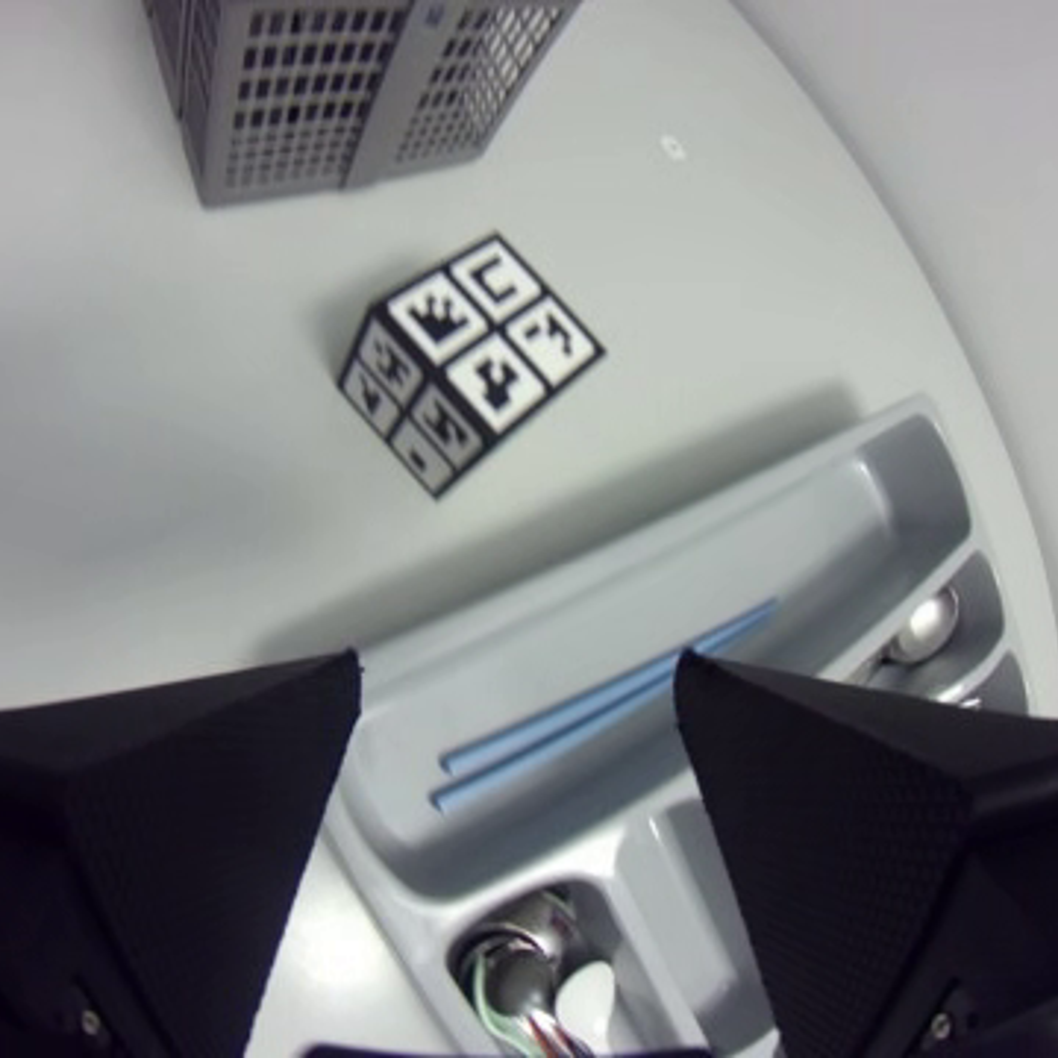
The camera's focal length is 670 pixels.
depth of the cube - 20.5 centimeters
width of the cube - 7.9 centimeters
